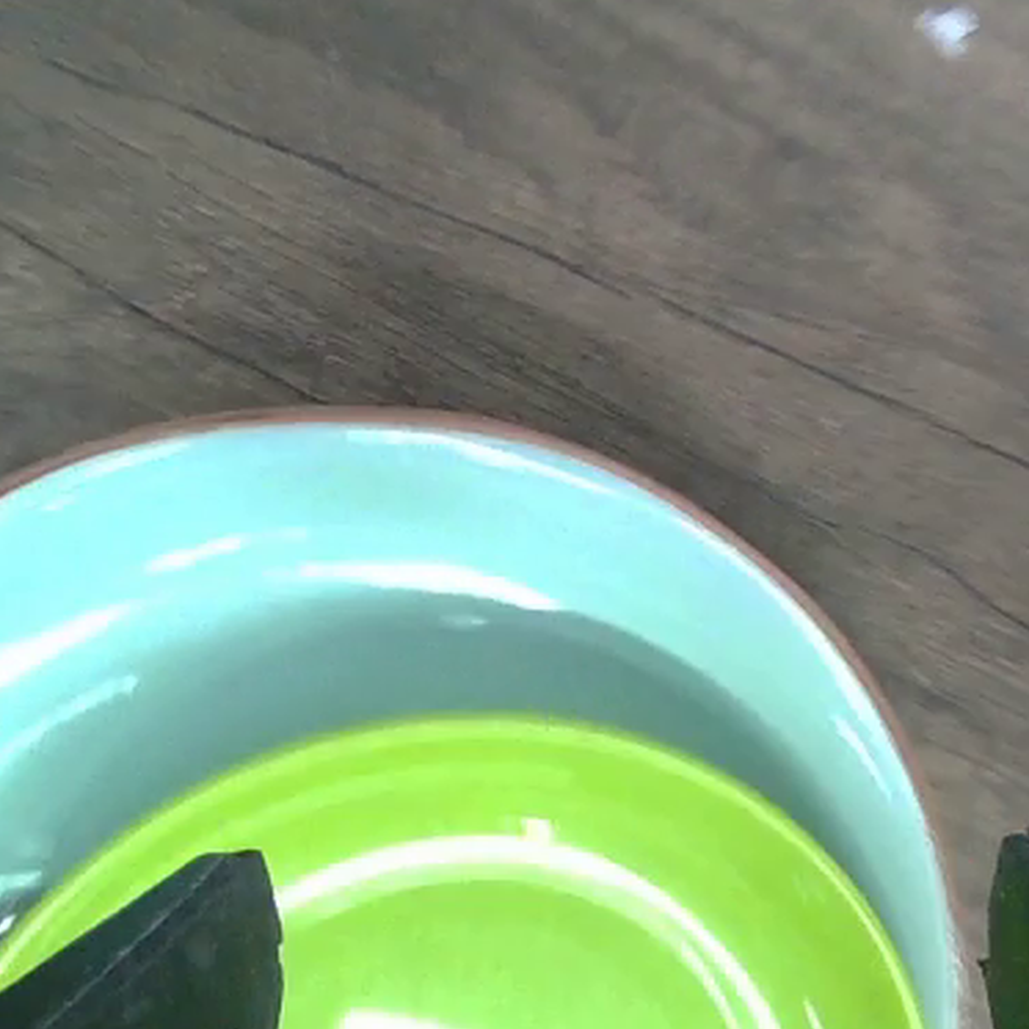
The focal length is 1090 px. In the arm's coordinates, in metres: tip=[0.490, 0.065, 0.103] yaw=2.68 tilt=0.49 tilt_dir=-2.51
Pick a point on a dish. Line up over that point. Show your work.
Dish: pixel (561, 955)
Spot straight below the gripper: (531, 762)
Gap right in the image ≈ 0.005 m
Gap up in the image ≈ -0.033 m
Image right, in the arm's axes = (cos(yaw), sin(yaw)) = (cos(2.68), sin(2.68)) = (-0.895, 0.445)
Image up, in the arm's axes = (-sin(yaw), cos(yaw)) = (-0.445, -0.895)
Move = gap right × image right + gap up × image up = 0.005 × (-0.895, 0.445) + (-0.033) × (-0.445, -0.895) = (0.010, 0.032) m
New position = tip + move = (0.490, 0.065) + (0.010, 0.032) = (0.500, 0.097) m
Length of the move = √(0.010² + 0.032²) = 0.034 m
Already lined up (within 0.02 m)? 0.034 ≥ 0.02, so no
